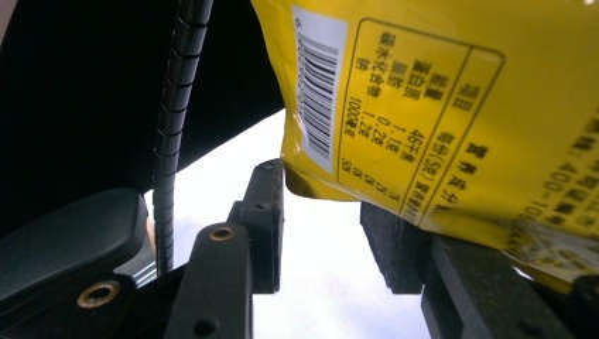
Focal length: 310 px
**Range to the spot at pixel x=31, y=202? A rough figure will do. Reply in plain English.**
It's about 13 inches away.

**Looking at this photo, is the pouch at pixel x=440, y=106 farther from the camera than the spot at pixel x=67, y=266? (yes/no)**
No.

**Estimate the distance between the camera and the spot at pixel x=249, y=139. A rough figure will do. Reply in plain English.**
15 inches or so.

**Determine whether the spot at pixel x=85, y=113 is positioned at a distance of less than 20 inches from the camera. (yes/no)**
Yes.

**From the camera, how far is the spot at pixel x=50, y=64? A rough figure will do. Reply in plain English.**
The camera is 11 inches from the spot at pixel x=50, y=64.

**From this vantage point, how far off is the spot at pixel x=191, y=238? A rough figure will do. Reply in plain English.**
12 inches or so.

